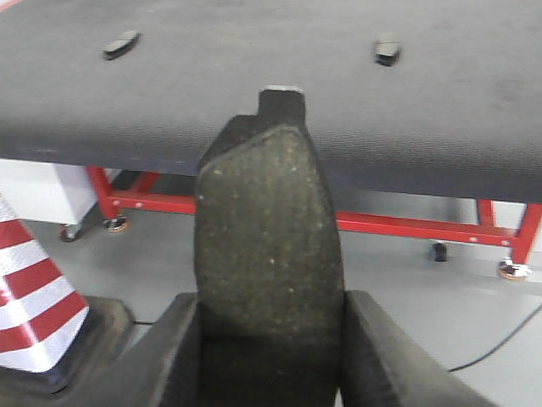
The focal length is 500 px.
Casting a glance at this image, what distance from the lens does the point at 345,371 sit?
110 millimetres

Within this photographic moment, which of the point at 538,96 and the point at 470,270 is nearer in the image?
the point at 538,96

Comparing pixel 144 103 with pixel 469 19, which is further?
pixel 469 19

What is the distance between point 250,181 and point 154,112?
25.85 inches

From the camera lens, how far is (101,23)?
3.401 ft

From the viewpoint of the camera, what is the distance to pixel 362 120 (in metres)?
0.675

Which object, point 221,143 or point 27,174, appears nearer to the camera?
point 221,143

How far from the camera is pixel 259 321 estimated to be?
0.113 m

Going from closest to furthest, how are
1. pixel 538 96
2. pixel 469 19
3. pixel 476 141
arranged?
pixel 476 141 → pixel 538 96 → pixel 469 19

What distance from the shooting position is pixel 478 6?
95.8 centimetres

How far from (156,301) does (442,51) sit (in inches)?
43.54

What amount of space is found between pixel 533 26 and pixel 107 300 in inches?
50.04

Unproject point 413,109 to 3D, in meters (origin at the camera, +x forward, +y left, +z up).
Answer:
(0.680, -0.191, 0.126)

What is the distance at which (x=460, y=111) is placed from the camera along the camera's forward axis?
2.188 feet

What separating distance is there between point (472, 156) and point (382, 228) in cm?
97.7

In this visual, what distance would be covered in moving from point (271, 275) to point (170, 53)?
2.766 feet

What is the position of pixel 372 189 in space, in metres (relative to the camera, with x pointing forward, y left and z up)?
(0.675, -0.136, 0.018)

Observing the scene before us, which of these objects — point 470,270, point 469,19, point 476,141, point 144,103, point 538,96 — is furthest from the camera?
point 470,270

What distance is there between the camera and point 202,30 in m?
0.962

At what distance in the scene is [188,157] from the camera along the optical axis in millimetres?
703

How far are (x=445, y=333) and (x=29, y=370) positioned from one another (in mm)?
1064

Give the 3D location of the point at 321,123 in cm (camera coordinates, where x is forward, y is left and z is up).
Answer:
(67.8, -6.8, 10.8)

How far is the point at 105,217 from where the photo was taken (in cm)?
182.3
